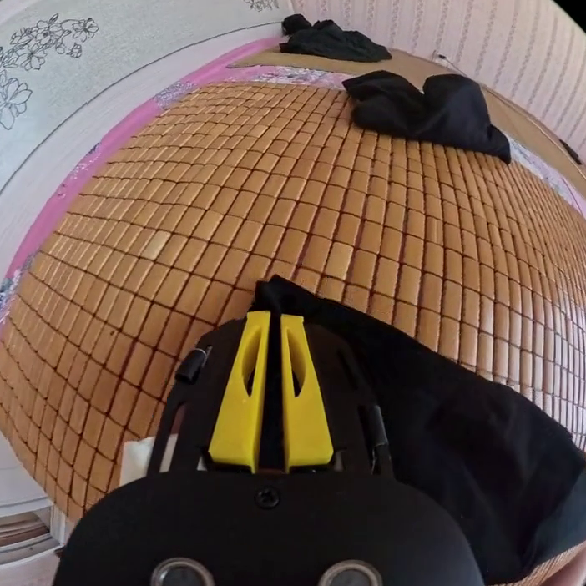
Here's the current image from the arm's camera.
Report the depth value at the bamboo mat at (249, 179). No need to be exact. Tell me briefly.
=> Roughly 33 cm.
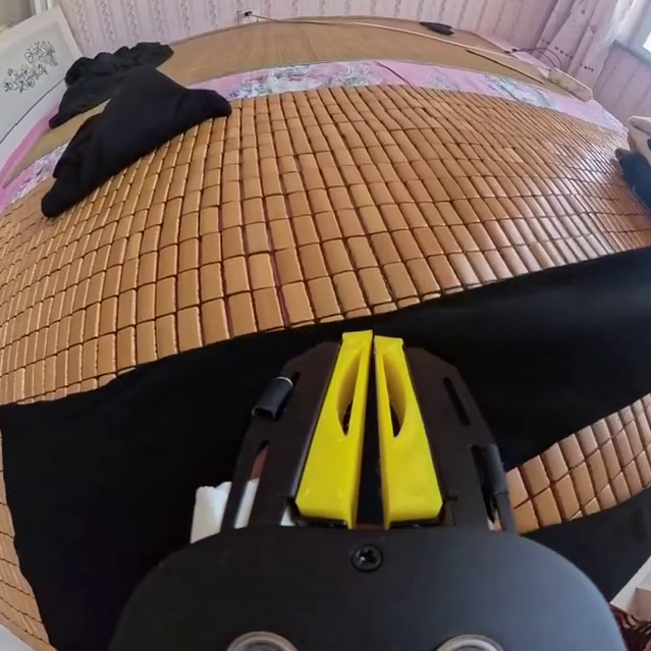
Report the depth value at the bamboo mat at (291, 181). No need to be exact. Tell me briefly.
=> Roughly 39 cm.
